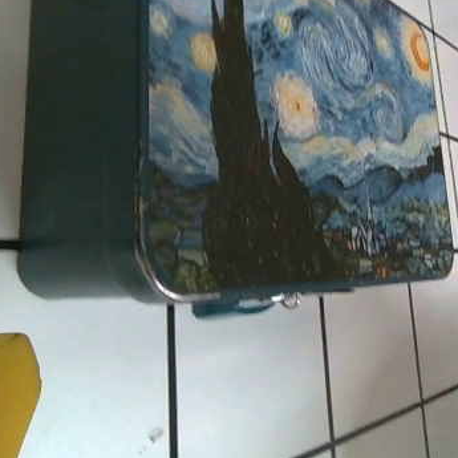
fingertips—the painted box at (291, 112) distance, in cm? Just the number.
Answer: 9.6
